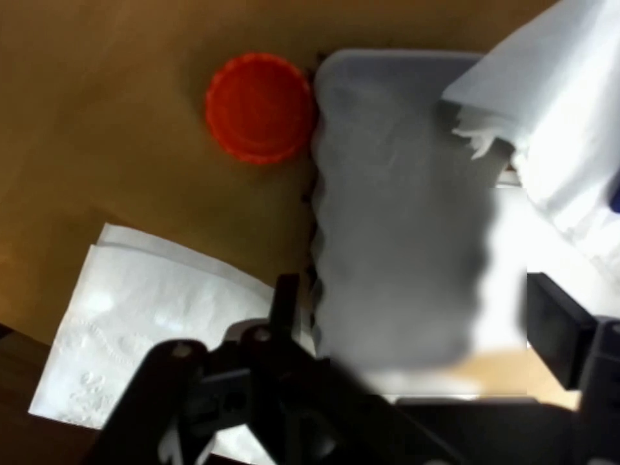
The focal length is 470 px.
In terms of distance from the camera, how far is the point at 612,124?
0.153 meters

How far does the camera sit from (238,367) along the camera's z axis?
114 mm

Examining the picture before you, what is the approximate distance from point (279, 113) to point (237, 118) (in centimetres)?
1.2

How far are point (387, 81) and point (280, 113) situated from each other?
3.3 centimetres

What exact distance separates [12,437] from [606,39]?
1.574m

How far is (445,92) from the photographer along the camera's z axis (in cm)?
12.4

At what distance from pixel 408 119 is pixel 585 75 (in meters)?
0.050

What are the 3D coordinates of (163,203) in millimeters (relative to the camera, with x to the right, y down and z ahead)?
(-47, -9, 156)

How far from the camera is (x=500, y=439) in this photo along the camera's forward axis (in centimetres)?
8.5

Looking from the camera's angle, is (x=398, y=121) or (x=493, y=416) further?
(x=398, y=121)

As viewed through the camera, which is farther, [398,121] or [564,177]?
[564,177]

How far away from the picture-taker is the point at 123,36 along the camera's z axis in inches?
5.10

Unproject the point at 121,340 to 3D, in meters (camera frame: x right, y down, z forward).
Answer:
(-0.069, 0.039, 0.176)

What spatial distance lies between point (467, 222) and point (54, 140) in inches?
4.92

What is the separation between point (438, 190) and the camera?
0.137 metres

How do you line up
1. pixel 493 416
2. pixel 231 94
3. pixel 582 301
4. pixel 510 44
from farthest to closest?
pixel 582 301, pixel 231 94, pixel 510 44, pixel 493 416

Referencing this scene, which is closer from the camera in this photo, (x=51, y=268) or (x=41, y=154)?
(x=41, y=154)

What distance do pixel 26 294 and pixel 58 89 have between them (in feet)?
0.250

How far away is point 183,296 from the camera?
17.3cm

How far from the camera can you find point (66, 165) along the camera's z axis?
0.147 m

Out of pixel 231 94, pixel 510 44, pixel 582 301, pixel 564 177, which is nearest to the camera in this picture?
pixel 510 44

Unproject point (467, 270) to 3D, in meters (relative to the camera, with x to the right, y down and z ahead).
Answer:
(0.050, 0.012, 0.149)

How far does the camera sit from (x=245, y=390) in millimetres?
116
